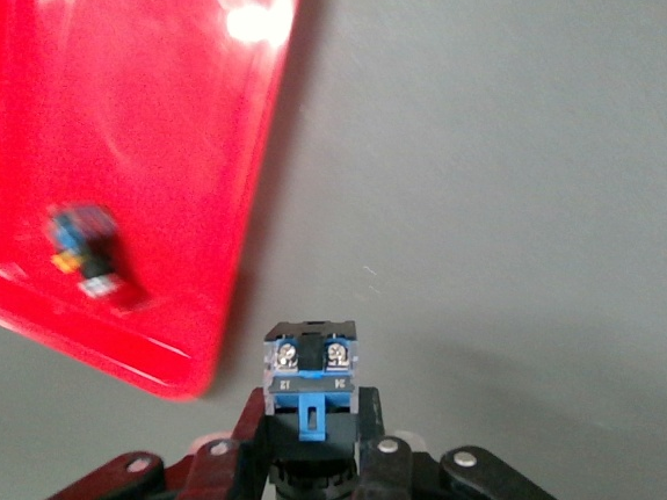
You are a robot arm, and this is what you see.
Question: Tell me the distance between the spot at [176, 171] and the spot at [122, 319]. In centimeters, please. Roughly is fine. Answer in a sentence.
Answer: In the real scene, the spot at [176, 171] and the spot at [122, 319] are separated by 13 centimeters, point to point.

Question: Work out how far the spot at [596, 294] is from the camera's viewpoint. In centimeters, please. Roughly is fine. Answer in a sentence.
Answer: The range from the camera to the spot at [596, 294] is 27 centimeters.

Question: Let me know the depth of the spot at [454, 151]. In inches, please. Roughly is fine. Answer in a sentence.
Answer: The spot at [454, 151] lies at roughly 11 inches from the camera.

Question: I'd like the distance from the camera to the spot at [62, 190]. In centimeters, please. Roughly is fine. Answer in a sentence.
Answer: The camera is separated from the spot at [62, 190] by 37 centimeters.

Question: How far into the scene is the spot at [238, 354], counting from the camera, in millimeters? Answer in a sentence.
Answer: Relative to the camera, the spot at [238, 354] sits at a depth of 343 millimeters.

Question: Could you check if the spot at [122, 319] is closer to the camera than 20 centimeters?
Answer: No

